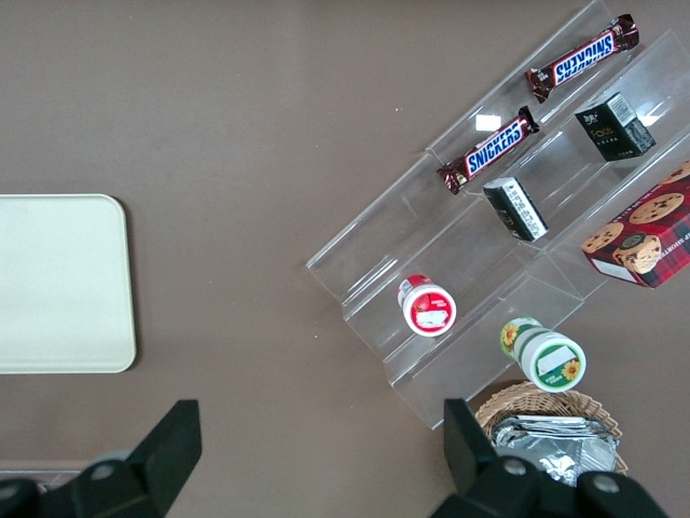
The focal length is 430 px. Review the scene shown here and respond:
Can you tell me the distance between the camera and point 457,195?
596 mm

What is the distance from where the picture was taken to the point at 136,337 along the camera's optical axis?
63.6 cm

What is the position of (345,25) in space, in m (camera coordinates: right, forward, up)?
(-0.008, 0.570, 0.305)

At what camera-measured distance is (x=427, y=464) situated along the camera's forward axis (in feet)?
2.175

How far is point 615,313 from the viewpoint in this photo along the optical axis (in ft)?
2.037

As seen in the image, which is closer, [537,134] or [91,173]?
[537,134]

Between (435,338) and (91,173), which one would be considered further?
(91,173)

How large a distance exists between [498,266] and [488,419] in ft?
0.725

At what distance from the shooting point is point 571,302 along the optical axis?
1.641ft

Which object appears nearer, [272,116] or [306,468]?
[272,116]

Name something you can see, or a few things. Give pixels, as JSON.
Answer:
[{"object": "cream tray", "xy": [59, 287]}]

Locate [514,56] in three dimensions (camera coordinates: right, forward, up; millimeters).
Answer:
(218, 575, 266)

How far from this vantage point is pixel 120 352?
0.639m

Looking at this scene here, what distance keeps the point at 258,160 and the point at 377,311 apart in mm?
271

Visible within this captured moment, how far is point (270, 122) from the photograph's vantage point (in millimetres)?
590

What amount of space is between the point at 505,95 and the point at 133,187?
0.527m

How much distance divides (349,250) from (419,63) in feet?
0.889

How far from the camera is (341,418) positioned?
2.135 feet
